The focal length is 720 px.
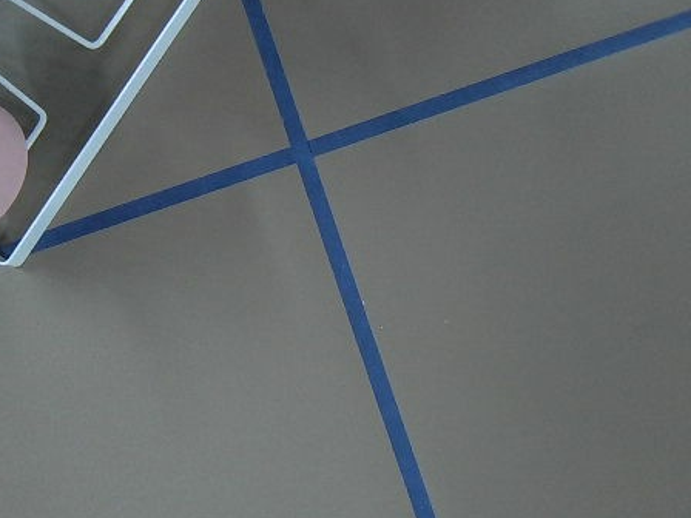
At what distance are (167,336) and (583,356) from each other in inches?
8.96

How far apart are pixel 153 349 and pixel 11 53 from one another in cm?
18.6

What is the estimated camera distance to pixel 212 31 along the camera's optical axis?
41.0 centimetres

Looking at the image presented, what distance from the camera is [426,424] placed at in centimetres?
38.6

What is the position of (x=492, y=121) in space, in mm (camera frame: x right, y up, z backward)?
(82, 77, -398)

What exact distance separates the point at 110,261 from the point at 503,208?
21.9cm

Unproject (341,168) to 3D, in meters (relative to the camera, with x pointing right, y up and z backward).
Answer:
(-0.002, 0.050, -0.400)

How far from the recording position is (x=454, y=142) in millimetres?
398

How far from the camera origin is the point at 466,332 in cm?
38.9

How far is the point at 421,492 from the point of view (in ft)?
1.254

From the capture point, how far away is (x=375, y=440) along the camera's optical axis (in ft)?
1.267

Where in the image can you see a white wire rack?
(117,88)

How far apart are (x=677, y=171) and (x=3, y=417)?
0.394 meters

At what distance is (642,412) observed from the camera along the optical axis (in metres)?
0.380

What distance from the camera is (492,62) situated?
0.401 meters
